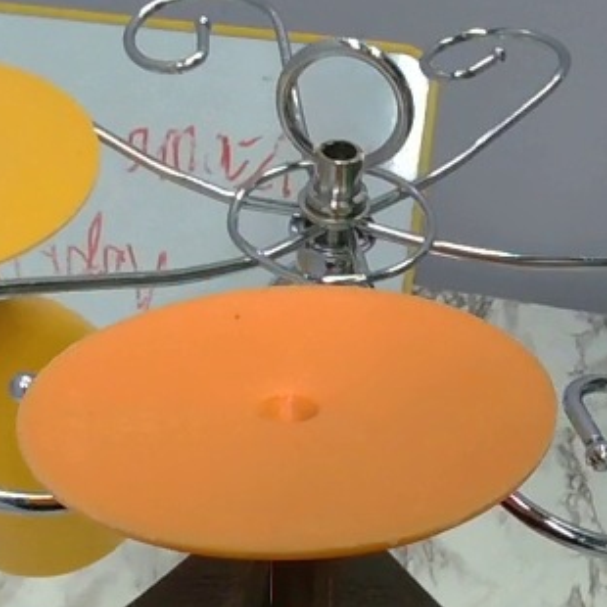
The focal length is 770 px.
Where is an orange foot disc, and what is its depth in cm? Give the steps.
Position in the image: (277, 421)
Edge pixels: (18, 422), (553, 422)
Span in pixels = 553 - 18 = 535 px
Physical span ≈ 7.1 cm
Distance from the camera = focal length * physical span / span in pixels = 770 * 7.1 / 535 = 10.2 cm
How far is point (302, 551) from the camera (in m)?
0.081
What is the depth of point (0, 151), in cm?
18.5
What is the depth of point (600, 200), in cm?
68.5
